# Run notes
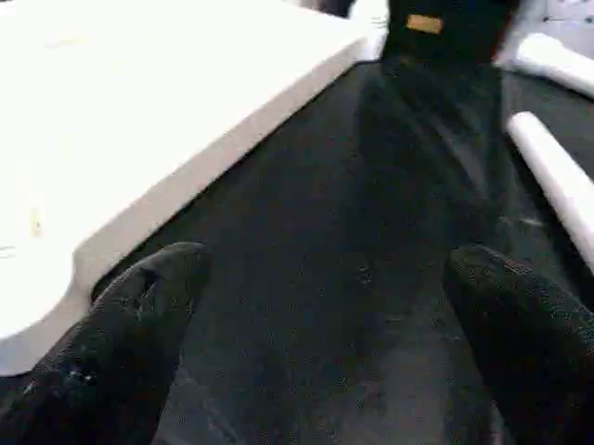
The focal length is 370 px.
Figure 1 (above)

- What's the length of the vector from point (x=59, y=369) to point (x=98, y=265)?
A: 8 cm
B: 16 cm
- B
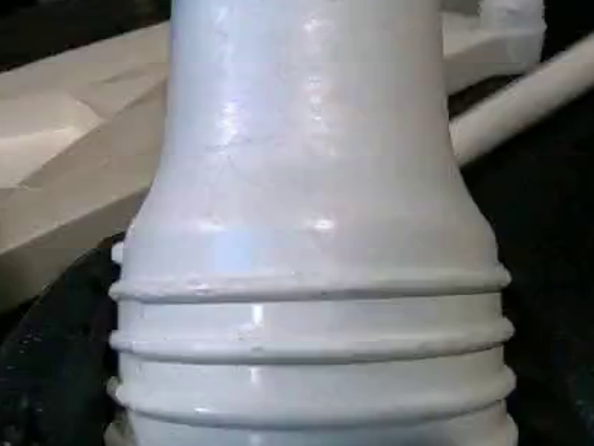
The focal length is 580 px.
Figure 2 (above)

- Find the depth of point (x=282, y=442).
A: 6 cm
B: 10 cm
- A
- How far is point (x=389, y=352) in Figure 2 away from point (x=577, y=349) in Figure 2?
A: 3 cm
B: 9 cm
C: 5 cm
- A
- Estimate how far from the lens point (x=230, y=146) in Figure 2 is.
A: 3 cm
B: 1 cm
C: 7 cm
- C
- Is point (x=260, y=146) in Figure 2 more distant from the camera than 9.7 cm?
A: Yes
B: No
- B
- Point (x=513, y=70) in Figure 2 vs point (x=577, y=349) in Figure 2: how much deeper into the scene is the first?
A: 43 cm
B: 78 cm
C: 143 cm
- A
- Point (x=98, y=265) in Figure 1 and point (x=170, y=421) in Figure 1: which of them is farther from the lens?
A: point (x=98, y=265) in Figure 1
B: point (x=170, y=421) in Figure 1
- A
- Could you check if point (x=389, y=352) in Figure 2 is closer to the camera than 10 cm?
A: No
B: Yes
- B
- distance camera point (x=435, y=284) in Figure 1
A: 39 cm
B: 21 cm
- B
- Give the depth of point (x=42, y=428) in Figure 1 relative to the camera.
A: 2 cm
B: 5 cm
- B
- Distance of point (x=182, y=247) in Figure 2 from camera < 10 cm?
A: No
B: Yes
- B
